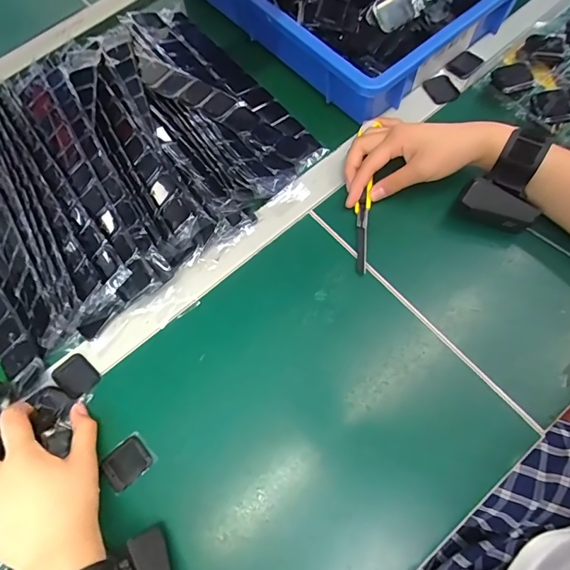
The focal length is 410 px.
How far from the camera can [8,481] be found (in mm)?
306

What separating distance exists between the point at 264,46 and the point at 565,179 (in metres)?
0.403

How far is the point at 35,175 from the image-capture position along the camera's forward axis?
44.6cm

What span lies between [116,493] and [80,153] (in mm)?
342

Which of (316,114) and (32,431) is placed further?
(316,114)

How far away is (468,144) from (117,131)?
0.378 m

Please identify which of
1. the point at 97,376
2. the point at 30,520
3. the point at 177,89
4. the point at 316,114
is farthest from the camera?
the point at 316,114

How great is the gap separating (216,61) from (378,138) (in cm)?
27.1

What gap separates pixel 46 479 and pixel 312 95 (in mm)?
506

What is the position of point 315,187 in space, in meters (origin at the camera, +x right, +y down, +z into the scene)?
(0.034, -0.109, 0.458)

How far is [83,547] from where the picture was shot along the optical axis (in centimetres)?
29.2

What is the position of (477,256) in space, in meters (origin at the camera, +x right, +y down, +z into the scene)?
(0.201, -0.030, 0.426)

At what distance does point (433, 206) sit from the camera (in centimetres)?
42.3

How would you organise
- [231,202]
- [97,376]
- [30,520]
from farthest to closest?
[231,202] > [97,376] > [30,520]

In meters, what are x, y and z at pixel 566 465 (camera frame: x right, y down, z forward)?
(0.290, 0.186, 0.420)

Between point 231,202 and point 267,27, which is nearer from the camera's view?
point 231,202

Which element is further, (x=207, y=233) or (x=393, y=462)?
(x=393, y=462)

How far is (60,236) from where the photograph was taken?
41.2cm

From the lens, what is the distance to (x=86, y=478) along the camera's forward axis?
1.105ft

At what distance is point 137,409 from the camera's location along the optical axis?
1.324 feet

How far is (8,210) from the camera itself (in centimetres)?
44.0

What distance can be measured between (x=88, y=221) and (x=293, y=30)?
307mm

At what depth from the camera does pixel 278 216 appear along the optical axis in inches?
17.54
